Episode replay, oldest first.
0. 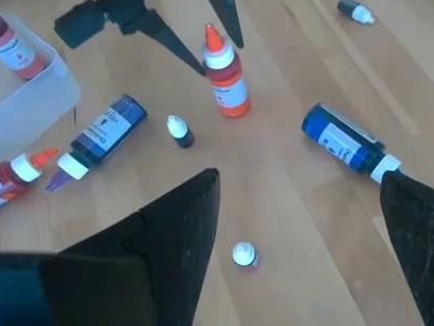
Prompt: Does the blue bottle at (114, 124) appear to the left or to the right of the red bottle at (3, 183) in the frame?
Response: right

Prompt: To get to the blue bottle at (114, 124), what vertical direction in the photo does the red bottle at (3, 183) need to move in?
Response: up

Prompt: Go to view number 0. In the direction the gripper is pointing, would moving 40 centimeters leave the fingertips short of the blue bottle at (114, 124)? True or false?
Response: false

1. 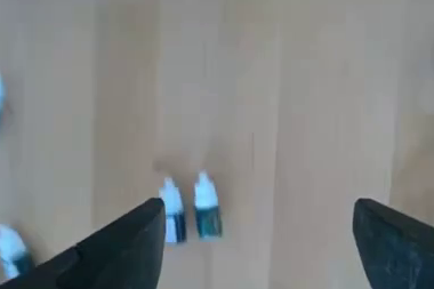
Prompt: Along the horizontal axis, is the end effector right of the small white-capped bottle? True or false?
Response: true

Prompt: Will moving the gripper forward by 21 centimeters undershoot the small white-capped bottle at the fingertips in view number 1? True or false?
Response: false

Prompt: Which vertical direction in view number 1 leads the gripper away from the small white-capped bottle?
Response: up

